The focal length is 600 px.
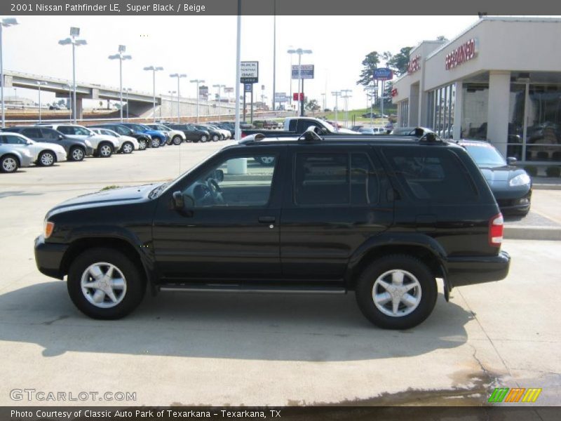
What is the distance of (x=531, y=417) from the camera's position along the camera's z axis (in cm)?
428

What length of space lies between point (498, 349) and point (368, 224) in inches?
64.3

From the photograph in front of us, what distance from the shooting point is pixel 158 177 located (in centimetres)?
2028

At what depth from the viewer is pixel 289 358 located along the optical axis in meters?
5.22

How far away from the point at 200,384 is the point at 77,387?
931mm

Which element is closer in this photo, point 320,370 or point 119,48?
point 320,370

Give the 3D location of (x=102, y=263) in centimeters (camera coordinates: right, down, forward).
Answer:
(-175, 52, 595)

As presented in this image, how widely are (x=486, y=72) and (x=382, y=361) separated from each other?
66.9 feet

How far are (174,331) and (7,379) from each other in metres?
1.60

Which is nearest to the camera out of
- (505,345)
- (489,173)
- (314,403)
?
(314,403)

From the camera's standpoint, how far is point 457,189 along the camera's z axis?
19.1ft

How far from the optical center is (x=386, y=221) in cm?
573

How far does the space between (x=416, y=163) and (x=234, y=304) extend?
2546mm

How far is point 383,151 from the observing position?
19.4 feet

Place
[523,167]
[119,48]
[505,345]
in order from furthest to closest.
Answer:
[119,48] → [523,167] → [505,345]

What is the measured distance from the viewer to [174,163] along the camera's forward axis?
27.2 m

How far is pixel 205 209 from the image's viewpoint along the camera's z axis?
586 cm

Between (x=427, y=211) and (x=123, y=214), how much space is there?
293cm

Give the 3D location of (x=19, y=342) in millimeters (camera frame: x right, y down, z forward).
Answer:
(-2378, 1197, 5500)

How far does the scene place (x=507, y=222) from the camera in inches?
450

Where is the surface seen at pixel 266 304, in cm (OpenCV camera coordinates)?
(-16, 105, 679)

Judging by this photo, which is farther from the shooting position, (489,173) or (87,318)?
(489,173)
